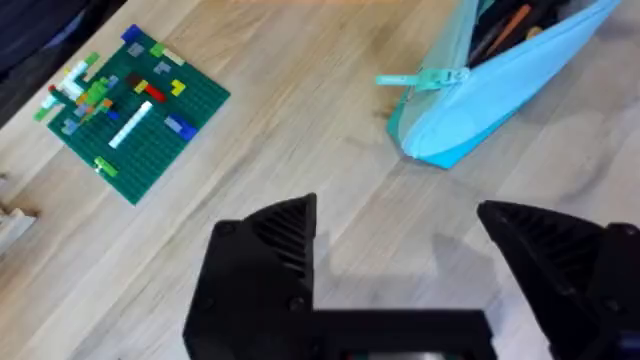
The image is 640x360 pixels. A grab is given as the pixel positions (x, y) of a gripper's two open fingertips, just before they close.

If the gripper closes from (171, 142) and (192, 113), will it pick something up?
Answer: Yes

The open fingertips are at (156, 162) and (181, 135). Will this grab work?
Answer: No

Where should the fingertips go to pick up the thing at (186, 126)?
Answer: [[170, 142], [195, 114]]

